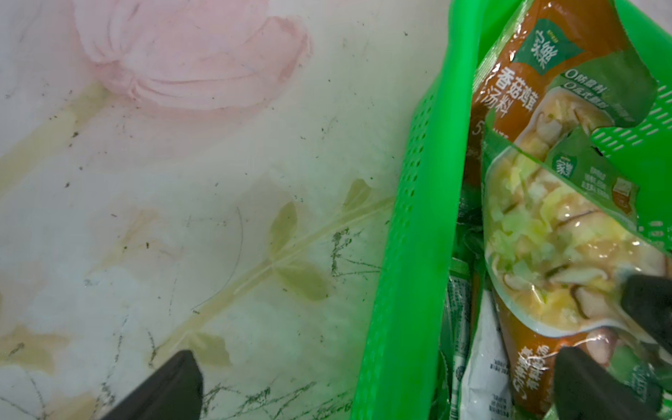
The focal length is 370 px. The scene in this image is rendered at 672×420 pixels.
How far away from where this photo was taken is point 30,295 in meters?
0.16

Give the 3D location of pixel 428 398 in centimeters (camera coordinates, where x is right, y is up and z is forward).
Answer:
(2.7, -4.9, 10.8)

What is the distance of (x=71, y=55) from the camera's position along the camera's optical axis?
0.17 metres

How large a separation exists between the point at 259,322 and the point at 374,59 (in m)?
0.16

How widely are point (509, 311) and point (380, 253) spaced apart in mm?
73

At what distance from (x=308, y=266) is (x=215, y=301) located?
4.5 cm

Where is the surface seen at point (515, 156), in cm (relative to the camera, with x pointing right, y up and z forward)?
(8.5, 2.4, 16.5)

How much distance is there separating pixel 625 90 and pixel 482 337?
0.16 metres

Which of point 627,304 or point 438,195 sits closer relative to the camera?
point 438,195

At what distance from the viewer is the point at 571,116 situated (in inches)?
8.75

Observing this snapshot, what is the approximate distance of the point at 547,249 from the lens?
0.16 metres

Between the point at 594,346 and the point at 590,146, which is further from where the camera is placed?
the point at 590,146

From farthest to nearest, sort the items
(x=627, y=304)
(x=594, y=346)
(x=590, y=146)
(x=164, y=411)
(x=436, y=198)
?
1. (x=590, y=146)
2. (x=594, y=346)
3. (x=627, y=304)
4. (x=436, y=198)
5. (x=164, y=411)

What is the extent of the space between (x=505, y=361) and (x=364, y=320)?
3.02 inches

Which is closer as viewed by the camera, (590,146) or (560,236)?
(560,236)

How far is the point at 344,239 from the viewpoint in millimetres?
206

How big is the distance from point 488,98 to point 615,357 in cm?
13.0

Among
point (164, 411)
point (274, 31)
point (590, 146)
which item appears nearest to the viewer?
point (164, 411)

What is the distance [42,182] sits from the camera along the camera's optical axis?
166 millimetres

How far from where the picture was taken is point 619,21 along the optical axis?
16.0 cm

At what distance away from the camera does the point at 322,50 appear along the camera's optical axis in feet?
0.71

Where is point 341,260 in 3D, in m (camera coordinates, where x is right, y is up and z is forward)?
(0.004, -0.025, 0.204)

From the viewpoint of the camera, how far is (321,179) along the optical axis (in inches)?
8.10
